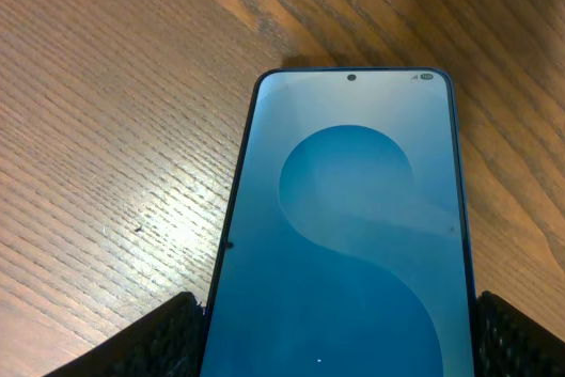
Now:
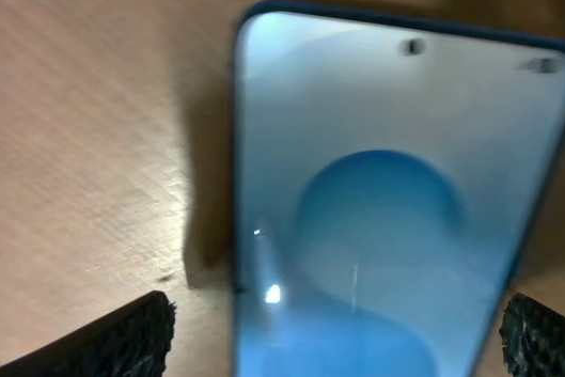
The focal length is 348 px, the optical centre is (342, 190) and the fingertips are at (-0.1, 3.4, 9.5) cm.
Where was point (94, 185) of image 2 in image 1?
[92, 171]
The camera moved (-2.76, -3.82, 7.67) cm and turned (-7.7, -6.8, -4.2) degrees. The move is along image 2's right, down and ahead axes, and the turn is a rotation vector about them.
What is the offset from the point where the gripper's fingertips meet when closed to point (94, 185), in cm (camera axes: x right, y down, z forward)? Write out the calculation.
Same point in image 1: (92, 171)
Lens distortion: small
With the camera's turn undone = (92, 171) rotated by (7.7, 6.8, 4.2) degrees = (150, 111)
Disparity in y = 111 - 185 = -74 px
Pixels from centre = 111 - 190 = -79 px
Depth = (focal length × move down - pixels from centre × move ahead) / disparity = (348 × (-3.82) - (-79) × 7.67) / (-74) = (-1329.36 - (-605.93)) / (-74) = -723.43 / (-74) = 9.8 cm
Right of the camera = (x - centre x) × depth / focal length = (94 - 342) × 9.8 / 348 = -7.0 cm
Down from the camera = (y - centre y) × depth / focal length = (185 - 190) × 9.8 / 348 = -0.1 cm
Offset = (right, down, depth) - fingertips = (-7.0, -0.1, 9.8) - (-0.1, 3.4, 9.5) = (-6.9, -3.5, 0.3) cm
Between the fingers? no
